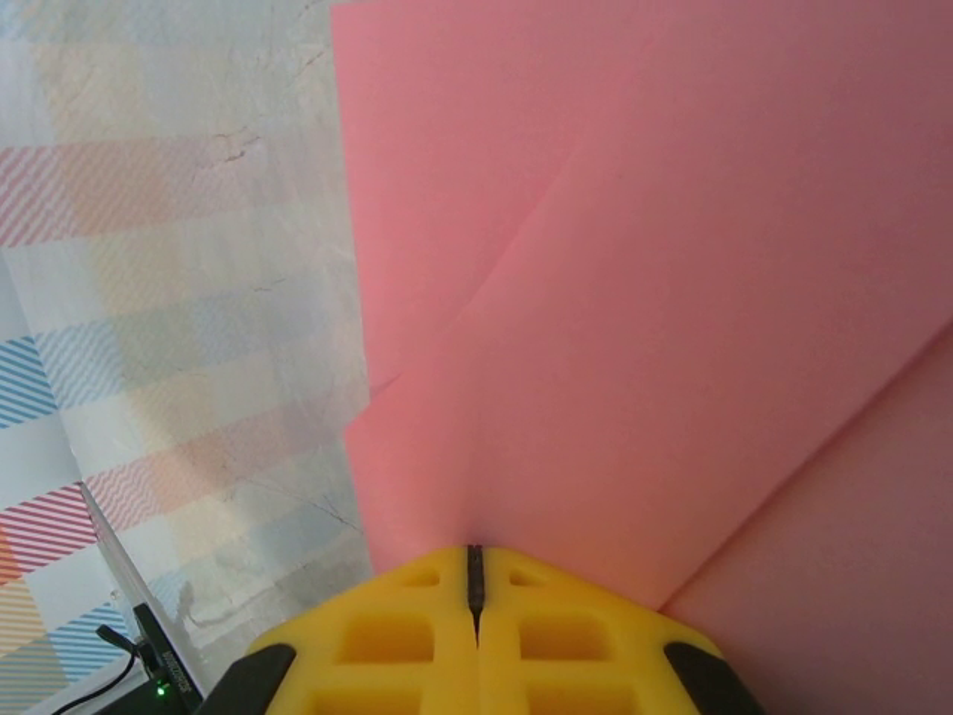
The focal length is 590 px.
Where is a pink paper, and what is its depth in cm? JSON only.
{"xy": [733, 264], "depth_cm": 5.1}
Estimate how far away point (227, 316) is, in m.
0.147
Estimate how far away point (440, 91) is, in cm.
7.1
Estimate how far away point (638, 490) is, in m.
0.067
